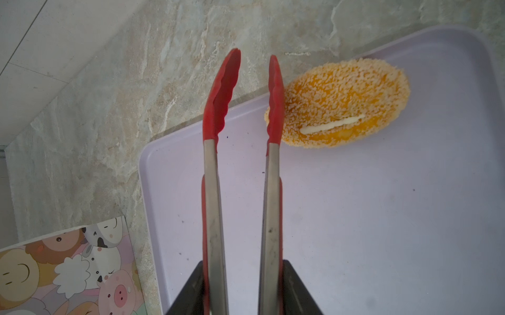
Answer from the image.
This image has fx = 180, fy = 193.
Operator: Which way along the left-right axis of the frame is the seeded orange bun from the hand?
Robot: Right
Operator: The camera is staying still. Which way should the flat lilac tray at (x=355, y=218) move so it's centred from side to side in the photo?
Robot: Left
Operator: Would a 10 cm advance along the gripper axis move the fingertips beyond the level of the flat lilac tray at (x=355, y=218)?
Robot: Yes
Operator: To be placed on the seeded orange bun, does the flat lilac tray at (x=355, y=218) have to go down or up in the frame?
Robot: Up
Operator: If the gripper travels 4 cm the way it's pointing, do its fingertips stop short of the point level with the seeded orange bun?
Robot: Yes
